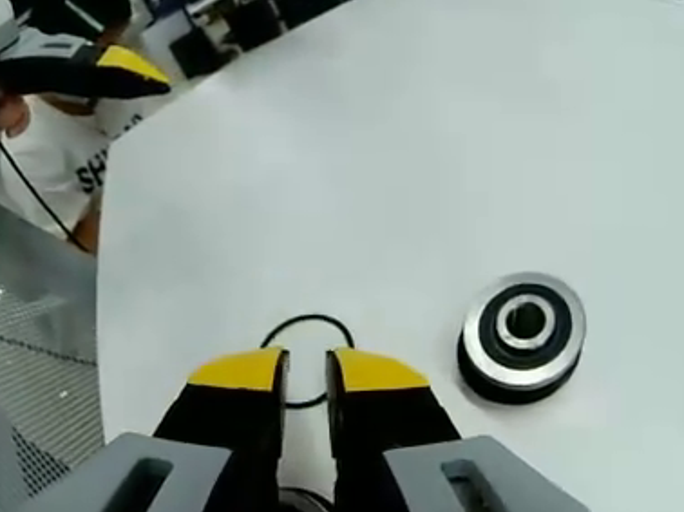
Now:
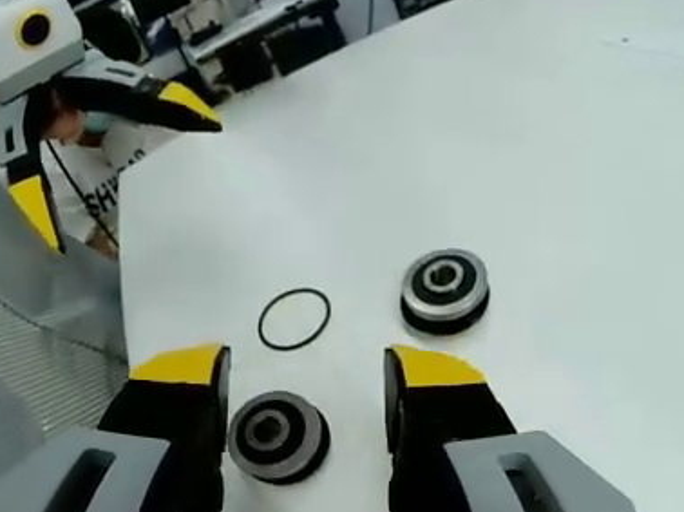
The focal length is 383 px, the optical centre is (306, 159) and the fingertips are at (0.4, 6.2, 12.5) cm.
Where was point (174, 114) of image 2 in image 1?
[120, 81]
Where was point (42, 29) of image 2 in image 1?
out of view
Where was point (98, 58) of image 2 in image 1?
[34, 36]
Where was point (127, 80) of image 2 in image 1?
[64, 52]
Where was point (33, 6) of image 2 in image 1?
out of view
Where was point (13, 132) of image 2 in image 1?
out of view
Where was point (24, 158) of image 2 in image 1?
out of view
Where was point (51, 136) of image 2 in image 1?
out of view
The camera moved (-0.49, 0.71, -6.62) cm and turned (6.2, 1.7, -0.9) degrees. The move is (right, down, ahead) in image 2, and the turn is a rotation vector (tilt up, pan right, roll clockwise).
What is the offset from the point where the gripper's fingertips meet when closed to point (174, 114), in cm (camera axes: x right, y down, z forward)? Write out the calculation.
Match in image 1: (120, 81)
Lens distortion: too large to triangulate
Estimated depth: about 23.5 cm
Right of the camera: about -8.5 cm
Down from the camera: about -2.9 cm
Offset = (right, down, depth) - fingertips = (-8.5, -2.9, 23.5) - (0.4, 6.2, 12.5) = (-8.9, -9.1, 11.0) cm
Between the fingers? no
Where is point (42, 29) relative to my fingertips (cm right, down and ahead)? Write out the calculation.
Match in image 1: out of view, so can't triangulate
Estimated depth: about 19.6 cm
Right of the camera: about -17.2 cm
Down from the camera: about -8.5 cm
Offset = (right, down, depth) - fingertips = (-17.2, -8.5, 19.6) - (0.4, 6.2, 12.5) = (-17.6, -14.7, 7.1) cm
Between the fingers? no
